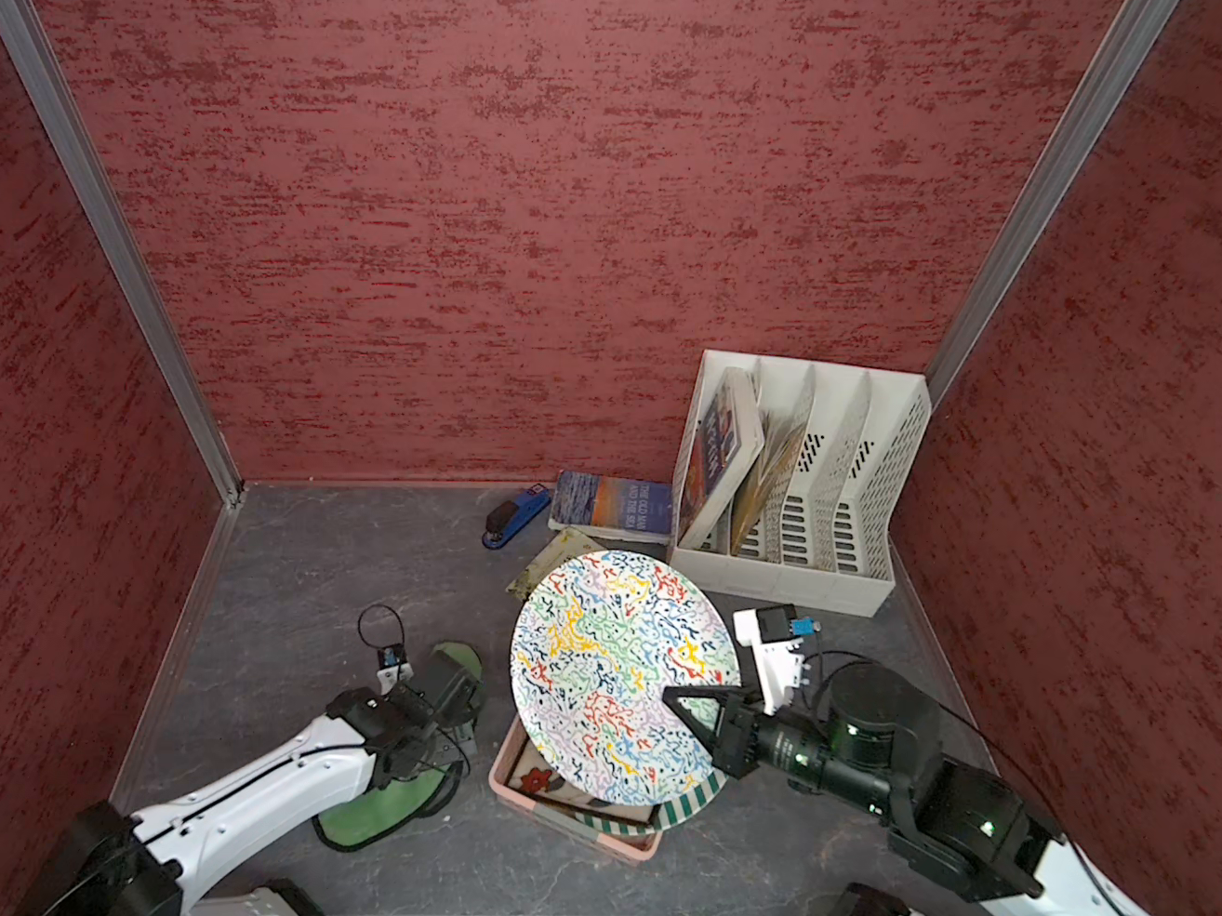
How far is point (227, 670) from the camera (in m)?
1.00
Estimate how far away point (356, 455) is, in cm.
121.7
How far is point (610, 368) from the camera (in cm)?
107.5
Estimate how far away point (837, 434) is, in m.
1.12
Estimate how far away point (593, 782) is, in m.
0.69
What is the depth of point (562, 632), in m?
0.72
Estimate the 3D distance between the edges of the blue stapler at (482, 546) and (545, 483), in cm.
15.6
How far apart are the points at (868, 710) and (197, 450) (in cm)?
109.7
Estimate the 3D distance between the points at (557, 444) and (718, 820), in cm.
65.7
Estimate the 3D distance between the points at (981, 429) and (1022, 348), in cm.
12.4
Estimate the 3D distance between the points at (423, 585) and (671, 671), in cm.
54.0
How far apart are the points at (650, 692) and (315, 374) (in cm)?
75.6
